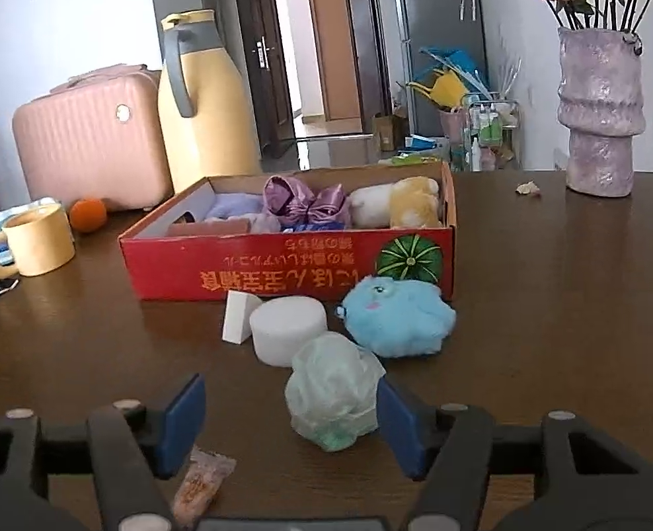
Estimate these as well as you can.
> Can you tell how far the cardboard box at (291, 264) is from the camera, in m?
0.437 m
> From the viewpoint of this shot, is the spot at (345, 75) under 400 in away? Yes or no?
Yes
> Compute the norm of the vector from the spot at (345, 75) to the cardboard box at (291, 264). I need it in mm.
5009 mm
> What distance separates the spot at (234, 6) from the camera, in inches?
153.0 in
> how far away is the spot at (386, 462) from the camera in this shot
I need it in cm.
27.2 cm
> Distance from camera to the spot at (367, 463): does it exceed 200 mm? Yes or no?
Yes
